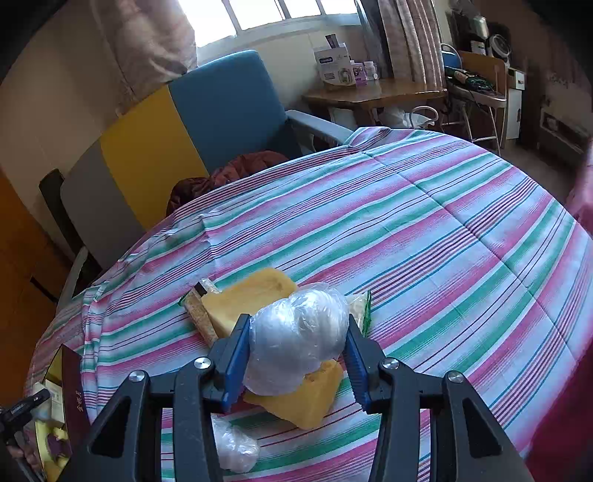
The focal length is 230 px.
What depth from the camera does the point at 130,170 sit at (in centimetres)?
68.6

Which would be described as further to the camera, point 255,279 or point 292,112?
point 292,112

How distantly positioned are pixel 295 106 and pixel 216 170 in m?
0.699

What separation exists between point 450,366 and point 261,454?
17.9cm

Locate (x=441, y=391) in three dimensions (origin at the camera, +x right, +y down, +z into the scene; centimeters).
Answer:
(5.2, 4.7, 5.9)

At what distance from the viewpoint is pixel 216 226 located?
0.370m

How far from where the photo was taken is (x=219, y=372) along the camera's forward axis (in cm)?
7.0

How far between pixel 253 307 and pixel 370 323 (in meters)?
0.109

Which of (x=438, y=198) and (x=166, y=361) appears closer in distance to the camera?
(x=166, y=361)

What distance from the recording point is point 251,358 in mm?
103

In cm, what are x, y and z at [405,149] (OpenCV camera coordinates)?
(21.9, -21.7, 37.6)

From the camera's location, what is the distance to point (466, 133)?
3.496ft

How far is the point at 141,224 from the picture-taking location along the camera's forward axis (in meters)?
0.810

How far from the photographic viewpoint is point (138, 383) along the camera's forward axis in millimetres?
55

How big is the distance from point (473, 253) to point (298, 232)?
227 mm

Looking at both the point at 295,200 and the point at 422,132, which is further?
the point at 422,132

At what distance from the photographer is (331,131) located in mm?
544

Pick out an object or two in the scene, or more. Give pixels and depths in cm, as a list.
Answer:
- striped cloth (444,230): 23.7 cm
- snack bar (200,315): 24.2 cm
- plastic-wrapped white ball (296,337): 9.7 cm
